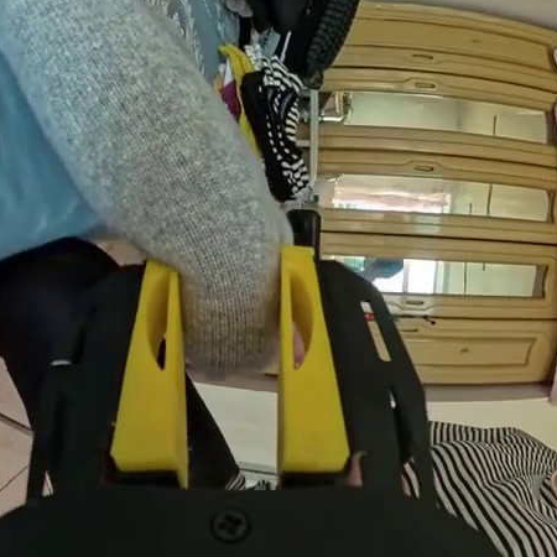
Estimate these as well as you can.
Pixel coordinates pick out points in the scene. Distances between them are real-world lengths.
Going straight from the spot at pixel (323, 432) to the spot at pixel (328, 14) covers 4.4 feet.
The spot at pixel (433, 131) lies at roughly 5.1 feet from the camera.
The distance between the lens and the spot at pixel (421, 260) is 5.8 feet.
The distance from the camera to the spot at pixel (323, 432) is 0.2 feet.
